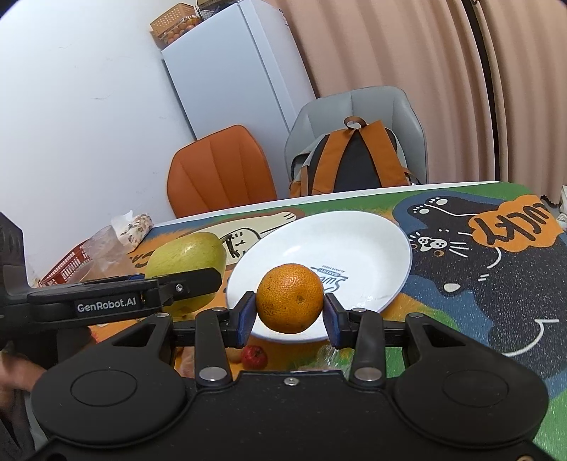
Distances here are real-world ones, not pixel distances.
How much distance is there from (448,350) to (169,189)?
1.208 m

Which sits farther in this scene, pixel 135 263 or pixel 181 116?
pixel 181 116

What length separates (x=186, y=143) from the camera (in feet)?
3.930

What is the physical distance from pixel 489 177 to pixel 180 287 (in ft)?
5.416

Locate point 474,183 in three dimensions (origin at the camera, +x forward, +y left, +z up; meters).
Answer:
(0.372, -0.318, 0.088)

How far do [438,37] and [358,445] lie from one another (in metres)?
1.556

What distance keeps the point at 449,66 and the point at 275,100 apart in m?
0.944

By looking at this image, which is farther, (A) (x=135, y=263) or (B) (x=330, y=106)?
(B) (x=330, y=106)

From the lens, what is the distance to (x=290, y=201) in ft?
1.796

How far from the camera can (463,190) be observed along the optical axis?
0.365 m

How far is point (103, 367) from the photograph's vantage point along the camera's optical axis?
0.048 meters

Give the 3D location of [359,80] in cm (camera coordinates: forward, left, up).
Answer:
(123.9, -37.1, 83.8)

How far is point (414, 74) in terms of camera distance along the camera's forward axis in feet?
3.566

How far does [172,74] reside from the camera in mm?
1035

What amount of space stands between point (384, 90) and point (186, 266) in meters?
0.784

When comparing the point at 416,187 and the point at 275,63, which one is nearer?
the point at 416,187

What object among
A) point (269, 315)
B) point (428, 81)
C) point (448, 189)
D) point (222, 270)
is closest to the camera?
point (269, 315)

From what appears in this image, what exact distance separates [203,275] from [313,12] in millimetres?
1530

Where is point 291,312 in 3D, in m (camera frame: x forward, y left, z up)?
(0.126, 0.000, -0.038)

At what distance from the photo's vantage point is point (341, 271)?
0.997 feet

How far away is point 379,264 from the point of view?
28.1 centimetres

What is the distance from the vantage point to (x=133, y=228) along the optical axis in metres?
0.647

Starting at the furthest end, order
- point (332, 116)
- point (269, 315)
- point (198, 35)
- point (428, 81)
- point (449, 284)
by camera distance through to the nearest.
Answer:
1. point (428, 81)
2. point (198, 35)
3. point (332, 116)
4. point (449, 284)
5. point (269, 315)
